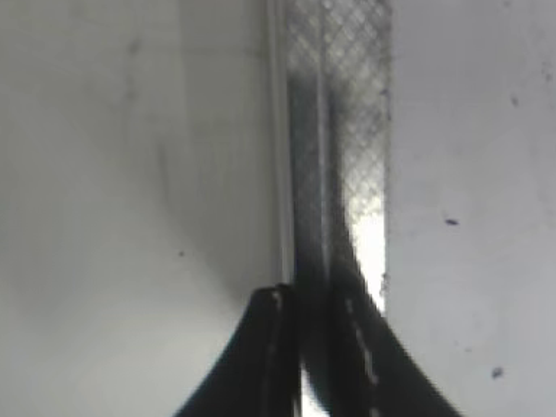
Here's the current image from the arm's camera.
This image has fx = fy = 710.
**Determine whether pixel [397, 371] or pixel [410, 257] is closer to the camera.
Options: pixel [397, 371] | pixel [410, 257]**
pixel [397, 371]

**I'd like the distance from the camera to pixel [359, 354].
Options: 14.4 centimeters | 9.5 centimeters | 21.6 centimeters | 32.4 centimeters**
9.5 centimeters

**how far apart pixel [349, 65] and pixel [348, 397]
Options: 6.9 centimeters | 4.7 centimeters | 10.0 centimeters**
4.7 centimeters

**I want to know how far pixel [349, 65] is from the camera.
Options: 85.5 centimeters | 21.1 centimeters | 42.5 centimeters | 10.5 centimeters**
10.5 centimeters

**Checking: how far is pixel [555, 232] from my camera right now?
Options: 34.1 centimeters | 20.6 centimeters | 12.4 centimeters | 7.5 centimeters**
12.4 centimeters

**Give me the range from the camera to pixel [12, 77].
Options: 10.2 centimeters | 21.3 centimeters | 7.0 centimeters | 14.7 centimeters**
10.2 centimeters

